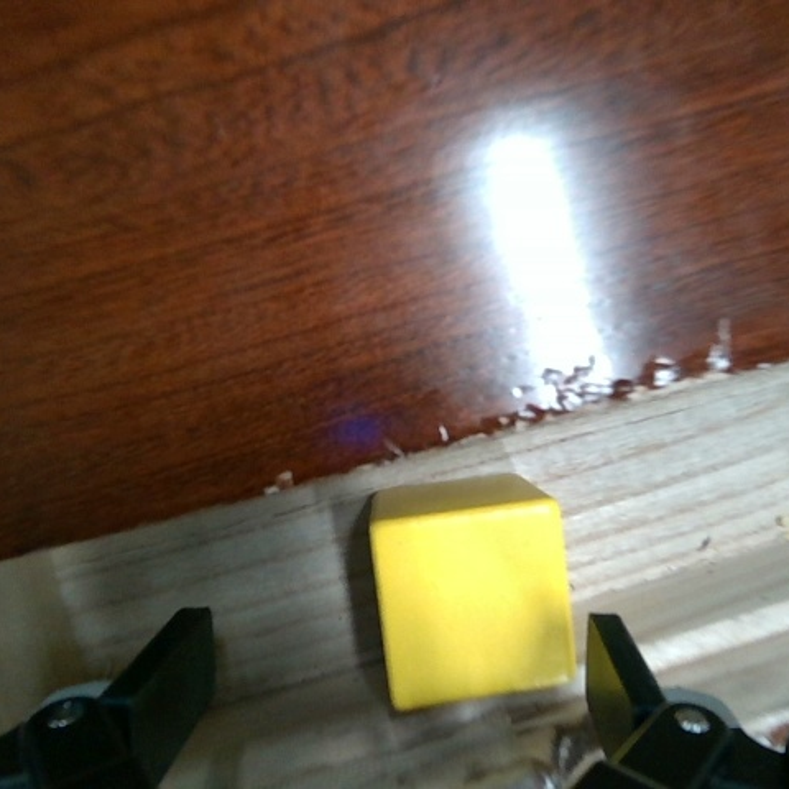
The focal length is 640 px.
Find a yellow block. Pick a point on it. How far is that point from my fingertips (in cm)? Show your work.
Where the fingertips would meet: at (406, 628), depth ≈ 16.4 cm
Yellow block: at (470, 571), depth ≈ 16.6 cm
Forward = object depth - fingertip depth = 16.6 - 16.4 = 0.2 cm
Right of the fingertips ≈ 1.7 cm
Down from the fingertips ≈ -1.4 cm
Straight-line distance = sqrt(forward^2 + right^2 + down^2) = sqrt(0.2^2 + 1.7^2 + (-1.4)^2) = 2.2 cm
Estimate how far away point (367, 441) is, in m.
0.120
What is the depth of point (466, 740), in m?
0.167
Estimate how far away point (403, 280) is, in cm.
12.0
